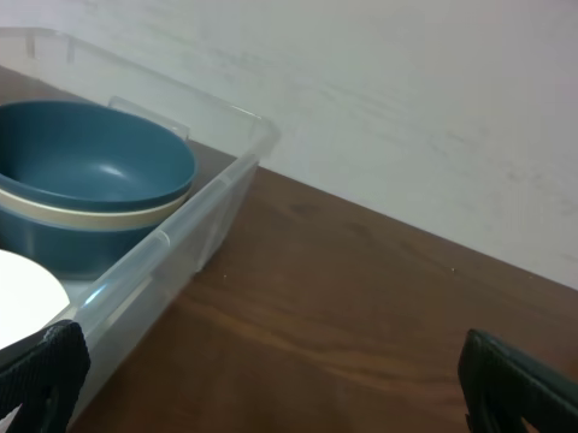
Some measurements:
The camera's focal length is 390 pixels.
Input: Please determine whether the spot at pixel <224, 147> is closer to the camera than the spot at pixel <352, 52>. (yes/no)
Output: no
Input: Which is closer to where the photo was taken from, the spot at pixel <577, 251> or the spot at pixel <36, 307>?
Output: the spot at pixel <36, 307>
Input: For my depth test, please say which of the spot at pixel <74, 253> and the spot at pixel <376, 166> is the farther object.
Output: the spot at pixel <376, 166>
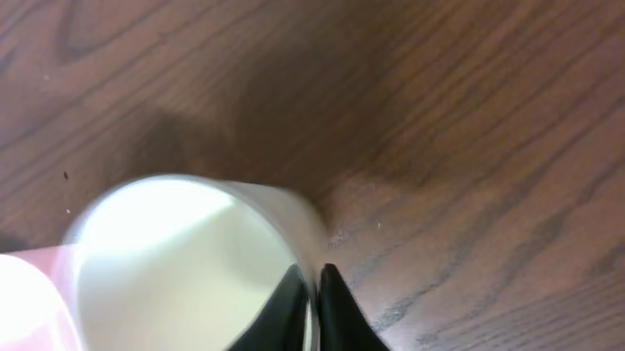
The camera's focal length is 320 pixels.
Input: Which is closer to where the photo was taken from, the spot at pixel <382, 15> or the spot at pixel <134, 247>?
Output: the spot at pixel <134, 247>
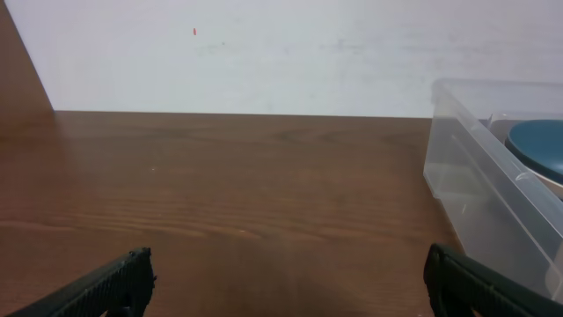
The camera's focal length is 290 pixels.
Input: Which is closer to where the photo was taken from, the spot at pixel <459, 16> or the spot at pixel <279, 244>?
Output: the spot at pixel <279, 244>
